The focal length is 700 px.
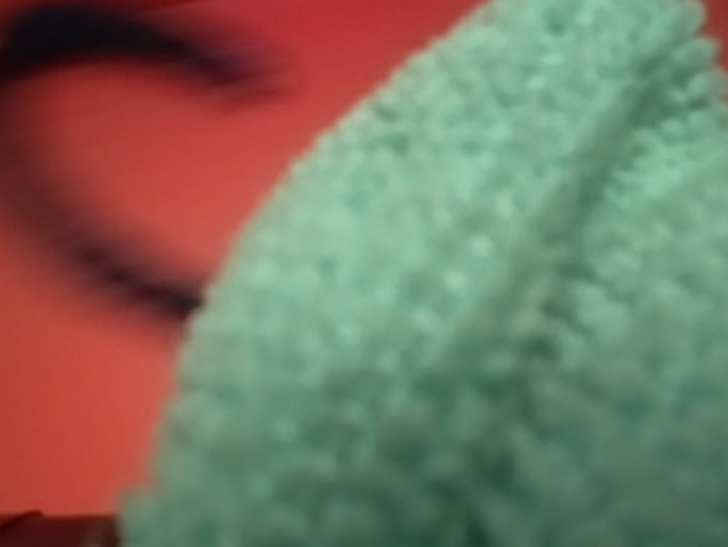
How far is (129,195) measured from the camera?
197 millimetres

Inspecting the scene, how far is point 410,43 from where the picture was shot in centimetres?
20.4

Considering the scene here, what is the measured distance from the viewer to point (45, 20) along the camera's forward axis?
0.205m

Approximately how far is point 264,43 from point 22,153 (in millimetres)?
79

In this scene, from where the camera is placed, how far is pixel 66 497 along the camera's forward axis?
0.174 meters

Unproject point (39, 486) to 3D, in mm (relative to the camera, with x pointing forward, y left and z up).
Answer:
(175, 85, -56)

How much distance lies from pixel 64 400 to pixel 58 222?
5.1 cm

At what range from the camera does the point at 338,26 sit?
0.207 meters

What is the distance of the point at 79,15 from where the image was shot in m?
0.206

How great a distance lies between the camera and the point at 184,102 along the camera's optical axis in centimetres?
20.3

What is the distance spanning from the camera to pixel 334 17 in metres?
0.208

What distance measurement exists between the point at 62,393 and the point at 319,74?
11.5 cm

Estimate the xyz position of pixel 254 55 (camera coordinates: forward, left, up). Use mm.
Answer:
(206, 32, 64)

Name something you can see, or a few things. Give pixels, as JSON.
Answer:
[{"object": "cloth", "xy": [577, 400]}]
